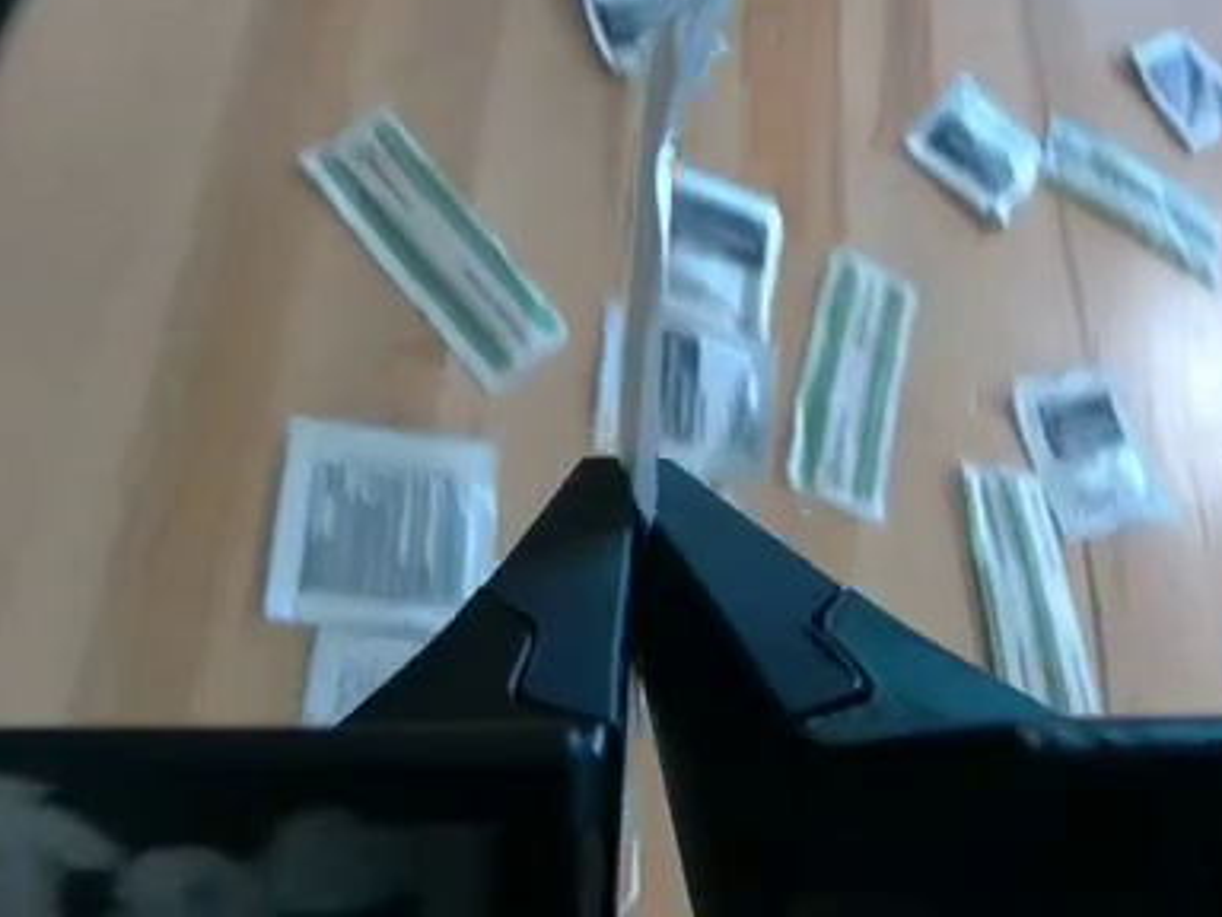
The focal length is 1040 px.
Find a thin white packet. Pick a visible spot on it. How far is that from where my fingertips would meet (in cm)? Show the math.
Where the fingertips would meet: at (652, 511), depth ≈ 10.9 cm
Thin white packet: at (1077, 434), depth ≈ 35.9 cm
Ahead = object depth − fingertip depth = 35.9 − 10.9 = 25.0 cm
Right of the fingertips ≈ 17.3 cm
Down from the fingertips ≈ 1.6 cm
Distance = √(ahead² + right² + down²) = √(25.0² + 17.3² + 1.6²) = 30.4 cm
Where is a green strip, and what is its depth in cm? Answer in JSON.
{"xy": [389, 135], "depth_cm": 31.8}
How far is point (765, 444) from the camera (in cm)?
31.6
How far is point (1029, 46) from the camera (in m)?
0.446
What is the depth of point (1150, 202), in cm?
42.8
